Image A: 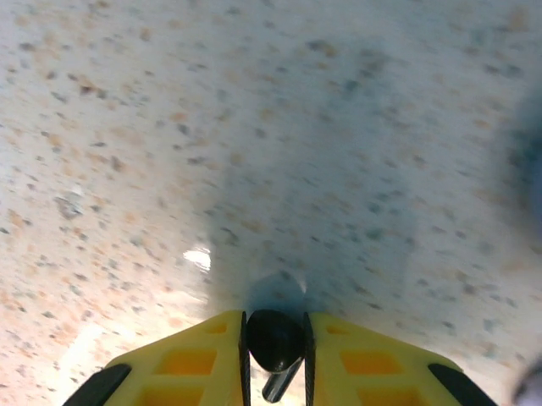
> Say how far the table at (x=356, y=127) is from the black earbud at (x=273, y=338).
5.6 cm.
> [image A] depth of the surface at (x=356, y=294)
9.0 cm.
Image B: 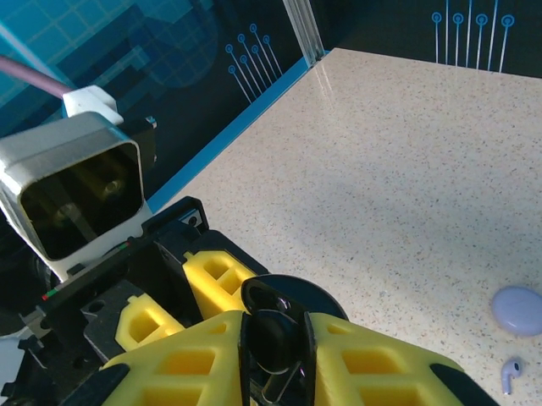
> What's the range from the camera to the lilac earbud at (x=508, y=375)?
31.3 cm.
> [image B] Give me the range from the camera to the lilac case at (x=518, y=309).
32.8 cm.
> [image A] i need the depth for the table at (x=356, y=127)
7.6 cm.
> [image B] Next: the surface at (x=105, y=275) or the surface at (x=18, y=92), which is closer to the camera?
The surface at (x=105, y=275).
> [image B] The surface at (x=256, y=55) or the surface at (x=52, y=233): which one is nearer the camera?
The surface at (x=52, y=233).
